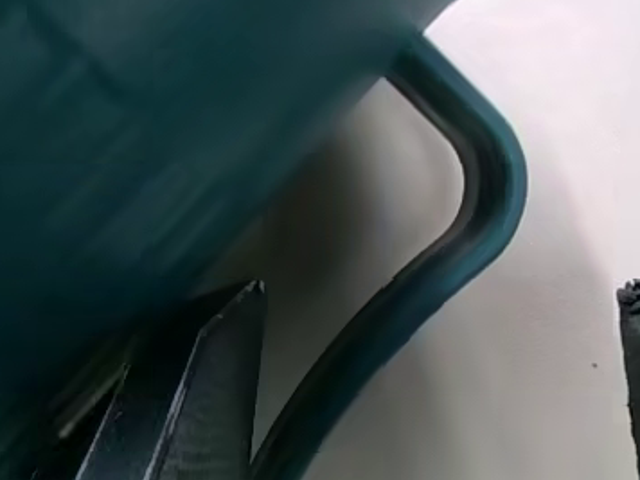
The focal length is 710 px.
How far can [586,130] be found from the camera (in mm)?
118

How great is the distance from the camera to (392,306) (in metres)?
0.10

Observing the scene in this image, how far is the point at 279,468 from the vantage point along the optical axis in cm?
9.3

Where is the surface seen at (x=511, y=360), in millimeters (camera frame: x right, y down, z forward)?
(30, 19, 109)

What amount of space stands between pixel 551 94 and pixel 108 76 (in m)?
0.08

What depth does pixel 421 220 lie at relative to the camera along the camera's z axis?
0.374 ft

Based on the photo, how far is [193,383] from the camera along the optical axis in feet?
0.23

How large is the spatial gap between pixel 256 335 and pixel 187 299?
0.044 feet

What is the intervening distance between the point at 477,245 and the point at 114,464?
0.179 feet

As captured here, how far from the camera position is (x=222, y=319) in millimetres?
81

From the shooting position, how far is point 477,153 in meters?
0.10

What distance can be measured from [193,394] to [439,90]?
0.160ft

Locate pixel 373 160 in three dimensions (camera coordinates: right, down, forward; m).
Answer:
(0.009, -0.013, 0.117)

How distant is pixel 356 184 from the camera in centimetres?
11.6

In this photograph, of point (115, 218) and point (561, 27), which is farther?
point (561, 27)

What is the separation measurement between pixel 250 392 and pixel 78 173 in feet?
0.12

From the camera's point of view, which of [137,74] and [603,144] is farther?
[603,144]

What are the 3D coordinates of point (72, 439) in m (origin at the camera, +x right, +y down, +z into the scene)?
(-0.023, 0.019, 0.068)

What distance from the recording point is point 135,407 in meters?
0.07

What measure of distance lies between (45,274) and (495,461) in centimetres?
7.2
